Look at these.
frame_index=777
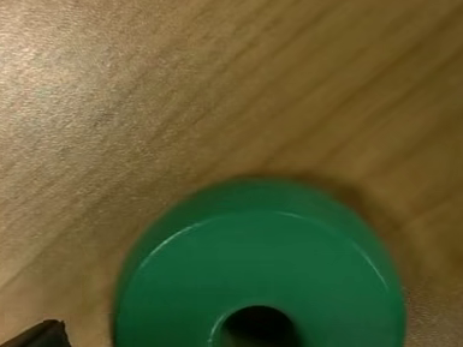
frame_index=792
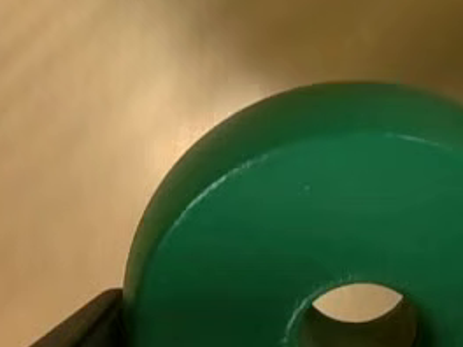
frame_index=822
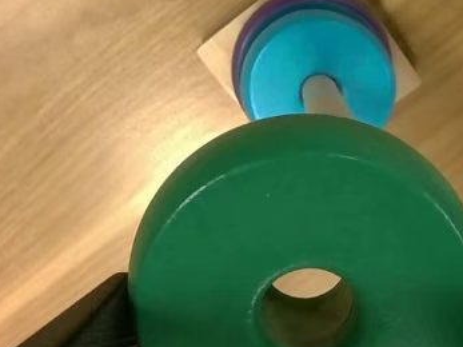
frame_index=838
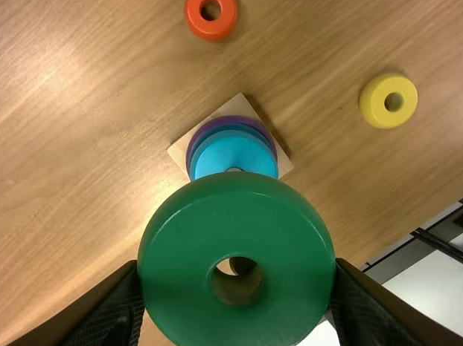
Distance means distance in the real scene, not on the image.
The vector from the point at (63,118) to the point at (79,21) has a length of 8.6cm.
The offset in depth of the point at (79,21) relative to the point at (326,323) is -9.6cm.
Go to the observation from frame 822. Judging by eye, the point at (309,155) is 7.4cm from the camera.
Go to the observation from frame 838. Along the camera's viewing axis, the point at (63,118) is 26.6cm out.
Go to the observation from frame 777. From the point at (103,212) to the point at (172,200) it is 1.5cm.
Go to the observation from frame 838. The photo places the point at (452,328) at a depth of 34.1cm.
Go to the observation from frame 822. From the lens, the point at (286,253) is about 7.8cm away.
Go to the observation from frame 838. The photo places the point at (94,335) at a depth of 6.1cm.
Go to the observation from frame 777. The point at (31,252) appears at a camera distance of 10.6cm.
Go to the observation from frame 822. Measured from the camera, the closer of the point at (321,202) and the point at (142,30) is the point at (321,202).
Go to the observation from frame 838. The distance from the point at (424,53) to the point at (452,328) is 31.5cm.
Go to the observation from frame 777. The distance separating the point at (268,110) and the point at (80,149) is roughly 4.0cm.
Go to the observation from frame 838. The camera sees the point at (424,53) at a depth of 26.5cm.
